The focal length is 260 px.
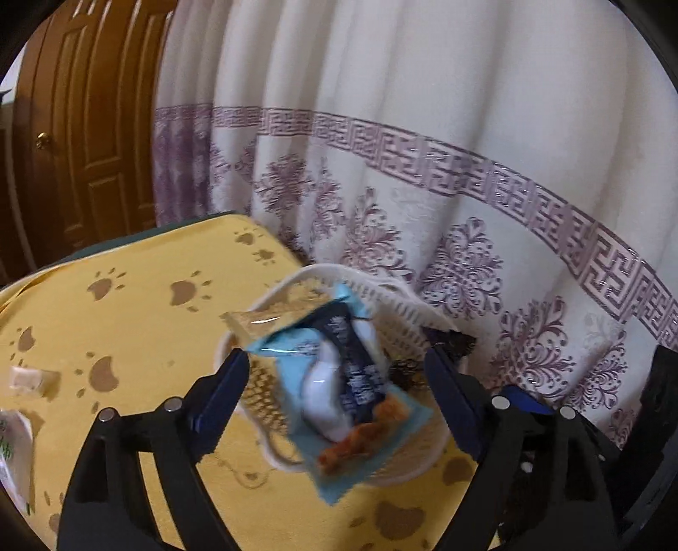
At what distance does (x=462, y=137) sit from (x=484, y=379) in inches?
9.76

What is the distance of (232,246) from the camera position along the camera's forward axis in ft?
1.22

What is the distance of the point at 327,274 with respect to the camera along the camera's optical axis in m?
0.25

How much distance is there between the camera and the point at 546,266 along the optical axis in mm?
193

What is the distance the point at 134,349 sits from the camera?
0.20 meters

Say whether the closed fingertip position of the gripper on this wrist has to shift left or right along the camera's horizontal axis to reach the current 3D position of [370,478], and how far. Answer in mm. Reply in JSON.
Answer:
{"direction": "right", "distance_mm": 19}

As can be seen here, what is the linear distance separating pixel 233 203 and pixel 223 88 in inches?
11.30

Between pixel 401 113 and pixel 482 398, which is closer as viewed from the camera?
pixel 482 398

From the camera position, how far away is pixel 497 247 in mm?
253

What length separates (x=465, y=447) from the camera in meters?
0.06

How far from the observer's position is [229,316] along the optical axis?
0.549 ft

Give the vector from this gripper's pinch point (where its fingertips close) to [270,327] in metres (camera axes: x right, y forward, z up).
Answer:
(-0.043, 0.033, 0.003)

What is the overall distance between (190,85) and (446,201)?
825 mm

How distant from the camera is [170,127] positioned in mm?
612

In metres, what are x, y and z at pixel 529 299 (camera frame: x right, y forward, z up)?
(0.195, 0.211, -0.020)

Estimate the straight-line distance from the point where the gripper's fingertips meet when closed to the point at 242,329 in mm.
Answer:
69

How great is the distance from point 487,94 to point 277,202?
1.282 feet

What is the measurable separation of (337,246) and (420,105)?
0.24 m

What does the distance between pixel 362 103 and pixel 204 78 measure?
64.4 centimetres

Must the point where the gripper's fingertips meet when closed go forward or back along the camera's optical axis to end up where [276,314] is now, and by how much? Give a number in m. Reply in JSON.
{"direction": "forward", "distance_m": 0.040}

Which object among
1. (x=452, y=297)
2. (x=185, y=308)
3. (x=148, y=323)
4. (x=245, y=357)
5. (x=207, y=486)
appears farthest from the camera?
(x=452, y=297)

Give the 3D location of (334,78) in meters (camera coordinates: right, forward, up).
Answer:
(-0.003, 0.340, 0.336)

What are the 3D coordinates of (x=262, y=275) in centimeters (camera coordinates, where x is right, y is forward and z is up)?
(-9.7, 33.2, 0.5)

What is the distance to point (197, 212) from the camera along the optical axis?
2.643 ft

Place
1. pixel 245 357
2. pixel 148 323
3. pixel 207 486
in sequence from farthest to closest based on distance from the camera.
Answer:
pixel 148 323 > pixel 207 486 > pixel 245 357

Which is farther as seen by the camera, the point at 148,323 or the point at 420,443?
the point at 148,323
